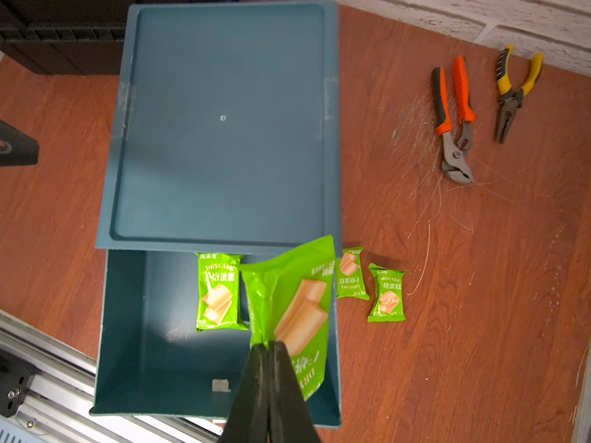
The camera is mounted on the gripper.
Q1. dist point column 308, row 38 to point column 489, row 421?
A) 0.287 meters
B) 0.957 meters
C) 0.524 meters
A1. C

Q2. What's the z-distance of point column 308, row 38 from the camera?
A) 0.202 meters
B) 0.438 meters
A2. A

Q3. How much more distant from the viewpoint is point column 426, row 331 than point column 301, row 127?
A) 0.209 meters
B) 0.088 meters
C) 0.136 meters
A3. A

Q4. Point column 178, row 429 or point column 372, row 117: which one is farther away from the camera?
A) point column 372, row 117
B) point column 178, row 429
A4. A

Q5. Say how far point column 301, row 127 is from point column 372, row 117.
A) 1.354 meters
B) 0.638 meters
C) 0.301 meters
A5. C

Q6. Depth to point column 2, row 393, please.
A) 0.625 meters
B) 0.333 meters
A6. B

Q7. Based on this photo, what's the distance between point column 426, row 331 and point column 178, row 429?
A) 0.240 meters
B) 0.397 meters
C) 0.655 meters
A7. B

